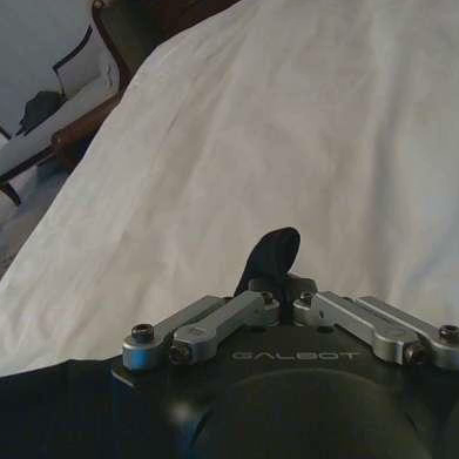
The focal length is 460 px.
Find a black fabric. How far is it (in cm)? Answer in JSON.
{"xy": [47, 101], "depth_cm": 367.8}
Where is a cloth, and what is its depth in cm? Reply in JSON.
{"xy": [418, 101], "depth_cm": 44.5}
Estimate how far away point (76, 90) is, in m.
3.75
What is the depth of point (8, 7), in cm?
345.7
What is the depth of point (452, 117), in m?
0.40
